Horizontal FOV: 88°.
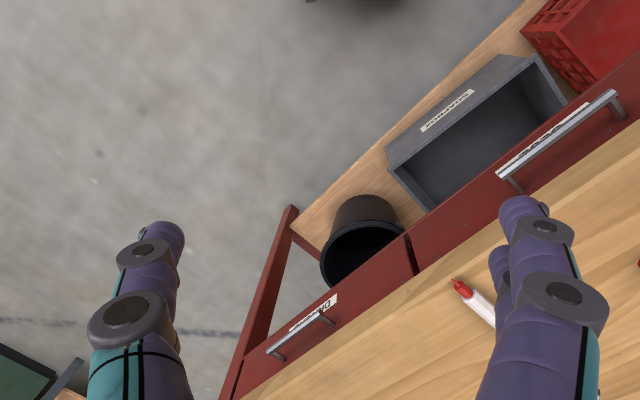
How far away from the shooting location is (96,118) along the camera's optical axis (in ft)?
4.12

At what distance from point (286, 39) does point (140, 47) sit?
0.51m

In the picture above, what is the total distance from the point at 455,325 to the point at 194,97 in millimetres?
1134

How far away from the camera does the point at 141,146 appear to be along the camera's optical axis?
1294 millimetres

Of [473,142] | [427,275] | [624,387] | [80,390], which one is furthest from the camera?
[80,390]

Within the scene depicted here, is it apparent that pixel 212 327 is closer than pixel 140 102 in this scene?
No

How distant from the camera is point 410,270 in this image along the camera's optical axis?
0.46 m

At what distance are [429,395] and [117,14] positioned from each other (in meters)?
1.36

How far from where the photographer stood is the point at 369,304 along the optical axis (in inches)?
18.97

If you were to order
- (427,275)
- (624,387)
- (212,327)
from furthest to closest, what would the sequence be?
(212,327)
(624,387)
(427,275)

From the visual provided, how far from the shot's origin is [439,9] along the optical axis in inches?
39.99

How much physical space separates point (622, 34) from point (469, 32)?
37.8cm

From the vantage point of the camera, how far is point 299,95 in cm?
116.3

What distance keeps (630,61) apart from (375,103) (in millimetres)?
800

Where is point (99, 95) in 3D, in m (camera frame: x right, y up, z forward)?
(-0.811, 0.385, 1.214)

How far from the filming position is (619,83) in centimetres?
38.6

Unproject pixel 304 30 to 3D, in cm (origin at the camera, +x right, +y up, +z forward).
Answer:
(-5.0, 54.9, 106.8)

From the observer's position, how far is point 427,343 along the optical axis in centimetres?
41.3

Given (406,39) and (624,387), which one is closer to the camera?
(624,387)

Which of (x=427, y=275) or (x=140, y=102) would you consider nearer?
(x=427, y=275)

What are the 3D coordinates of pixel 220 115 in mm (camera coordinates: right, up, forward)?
(-367, 311, 1215)

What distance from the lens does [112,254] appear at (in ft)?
5.10

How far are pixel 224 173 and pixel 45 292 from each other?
1248mm
